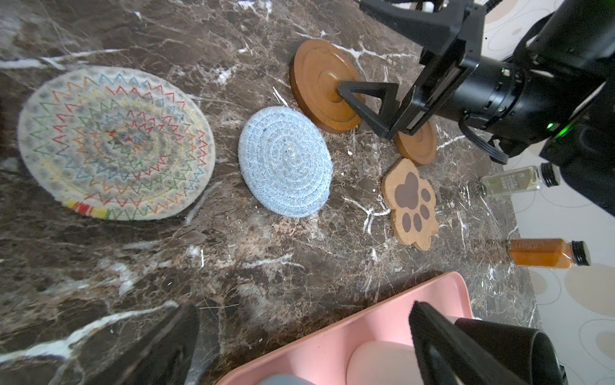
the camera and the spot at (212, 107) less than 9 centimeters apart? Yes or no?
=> no
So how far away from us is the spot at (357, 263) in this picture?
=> about 24.7 centimeters
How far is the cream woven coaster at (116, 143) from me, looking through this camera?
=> about 14.7 centimeters
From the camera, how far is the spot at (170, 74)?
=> about 17.9 centimeters
